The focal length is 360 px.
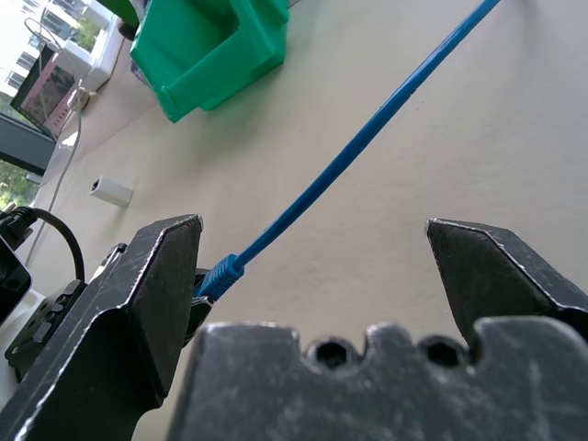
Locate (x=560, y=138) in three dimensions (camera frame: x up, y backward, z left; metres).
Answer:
(0.031, -0.136, -0.103)

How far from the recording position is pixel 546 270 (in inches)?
2.65

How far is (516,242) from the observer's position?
0.076 m

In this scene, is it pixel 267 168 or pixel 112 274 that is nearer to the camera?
pixel 112 274

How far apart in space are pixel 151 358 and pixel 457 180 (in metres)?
0.143

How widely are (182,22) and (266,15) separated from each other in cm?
11.3

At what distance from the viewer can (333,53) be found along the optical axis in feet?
0.814

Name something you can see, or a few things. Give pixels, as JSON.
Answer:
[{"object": "cord", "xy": [367, 139]}]

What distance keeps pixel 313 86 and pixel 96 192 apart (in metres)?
0.264

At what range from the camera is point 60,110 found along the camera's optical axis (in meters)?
1.041

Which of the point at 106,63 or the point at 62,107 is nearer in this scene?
the point at 106,63

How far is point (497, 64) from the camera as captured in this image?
6.43 inches

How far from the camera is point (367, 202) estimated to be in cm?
18.6

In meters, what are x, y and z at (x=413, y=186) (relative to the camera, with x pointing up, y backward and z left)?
(0.016, -0.172, -0.059)

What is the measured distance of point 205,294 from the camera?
0.155 meters

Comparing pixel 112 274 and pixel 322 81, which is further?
pixel 322 81

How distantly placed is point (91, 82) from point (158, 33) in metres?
0.441

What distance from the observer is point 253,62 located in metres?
0.274
